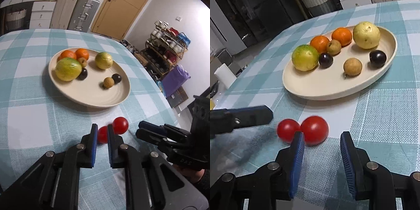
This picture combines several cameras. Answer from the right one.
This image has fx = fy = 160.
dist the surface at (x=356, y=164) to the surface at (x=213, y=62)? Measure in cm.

152.2 cm.

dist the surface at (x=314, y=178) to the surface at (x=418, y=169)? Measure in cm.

10.6 cm.

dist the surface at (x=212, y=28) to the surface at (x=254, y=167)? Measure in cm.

410.3 cm.

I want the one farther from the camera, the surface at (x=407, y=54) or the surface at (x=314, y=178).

The surface at (x=407, y=54).

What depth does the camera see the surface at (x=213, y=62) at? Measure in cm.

117.6 cm.

